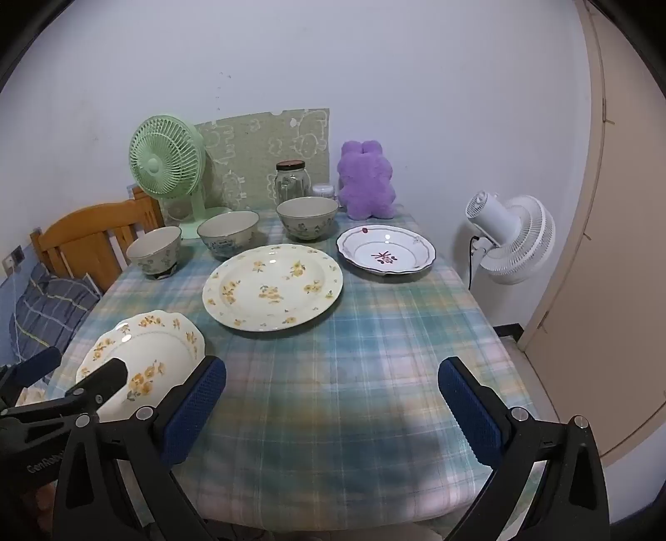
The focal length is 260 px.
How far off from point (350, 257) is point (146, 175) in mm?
486

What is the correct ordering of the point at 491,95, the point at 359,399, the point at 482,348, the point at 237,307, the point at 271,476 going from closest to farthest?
the point at 271,476 → the point at 359,399 → the point at 482,348 → the point at 237,307 → the point at 491,95

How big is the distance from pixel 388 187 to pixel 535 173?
0.633 m

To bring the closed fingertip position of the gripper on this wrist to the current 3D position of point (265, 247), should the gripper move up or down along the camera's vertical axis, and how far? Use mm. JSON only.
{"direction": "up", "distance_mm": 102}

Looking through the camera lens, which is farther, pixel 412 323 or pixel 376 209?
pixel 376 209

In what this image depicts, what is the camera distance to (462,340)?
301 millimetres

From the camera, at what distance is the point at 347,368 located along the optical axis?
277 mm

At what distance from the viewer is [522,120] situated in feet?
1.765

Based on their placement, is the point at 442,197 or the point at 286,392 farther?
the point at 442,197

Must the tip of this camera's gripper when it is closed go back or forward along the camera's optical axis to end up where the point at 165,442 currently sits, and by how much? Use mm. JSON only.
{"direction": "back", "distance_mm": 76}

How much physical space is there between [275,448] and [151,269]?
0.383 meters

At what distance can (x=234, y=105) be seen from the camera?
0.530 m

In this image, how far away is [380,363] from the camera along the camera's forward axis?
28.1cm

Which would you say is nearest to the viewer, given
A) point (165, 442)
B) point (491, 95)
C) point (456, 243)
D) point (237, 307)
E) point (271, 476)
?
point (165, 442)

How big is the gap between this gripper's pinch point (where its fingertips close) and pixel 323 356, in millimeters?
169

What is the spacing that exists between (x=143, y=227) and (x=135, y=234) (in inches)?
3.44

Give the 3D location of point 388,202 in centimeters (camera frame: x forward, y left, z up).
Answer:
(59.2, -14.0, 20.3)

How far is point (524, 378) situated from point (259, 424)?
4.276 ft

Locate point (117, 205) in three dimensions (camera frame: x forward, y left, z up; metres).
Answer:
(0.608, 0.722, 0.270)

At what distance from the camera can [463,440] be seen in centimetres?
19.4

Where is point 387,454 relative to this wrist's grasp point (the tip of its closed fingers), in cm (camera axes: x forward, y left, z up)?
(6.5, -5.0, -11.9)

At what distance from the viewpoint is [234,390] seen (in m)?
0.250

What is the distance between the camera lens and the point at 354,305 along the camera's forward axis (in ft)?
1.190

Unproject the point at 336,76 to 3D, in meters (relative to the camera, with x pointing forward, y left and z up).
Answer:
(0.503, -0.014, 0.542)

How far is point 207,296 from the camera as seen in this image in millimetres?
332

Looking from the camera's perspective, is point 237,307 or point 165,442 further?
point 237,307

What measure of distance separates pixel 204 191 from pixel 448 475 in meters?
0.834
